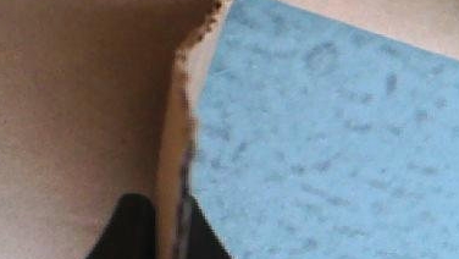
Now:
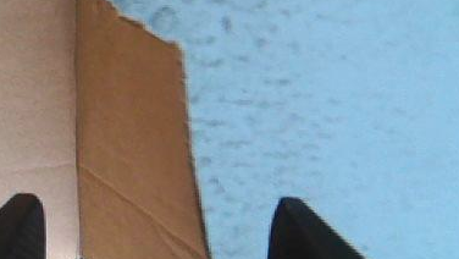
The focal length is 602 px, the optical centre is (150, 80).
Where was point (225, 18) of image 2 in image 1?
[391, 76]
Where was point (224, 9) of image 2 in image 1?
[394, 63]
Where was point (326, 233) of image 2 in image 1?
on the gripper
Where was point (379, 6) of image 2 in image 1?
out of view
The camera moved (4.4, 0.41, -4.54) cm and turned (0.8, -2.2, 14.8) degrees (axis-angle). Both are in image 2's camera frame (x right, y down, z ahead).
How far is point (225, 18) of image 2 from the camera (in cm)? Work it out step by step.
In image 1: (391, 76)
Lens distortion: small
Without the rotation = (391, 76) rotated by (-0.8, 2.2, -14.8) degrees = (410, 19)
Shift in x = 410 - 225 = 185 px
Pixels from centre = 410 - 150 = 260 px
Depth = (focal length × move right - pixels from centre × move ahead) / shift = (602 × 4.4 - 260 × (-4.54)) / 185 = (2648.8 - (-1180.4)) / 185 = 3829.2 / 185 = 20.7 cm
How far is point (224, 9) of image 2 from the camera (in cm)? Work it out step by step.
In image 1: (394, 63)
Lens distortion: small
Without the rotation = (394, 63) rotated by (-0.8, 2.2, -14.8) degrees = (409, 5)
Shift in x = 409 - 224 = 185 px
Pixels from centre = 409 - 150 = 259 px
Depth = (focal length × move right - pixels from centre × move ahead) / shift = (602 × 4.4 - 259 × (-4.54)) / 185 = (2648.8 - (-1175.86)) / 185 = 3824.66 / 185 = 20.7 cm
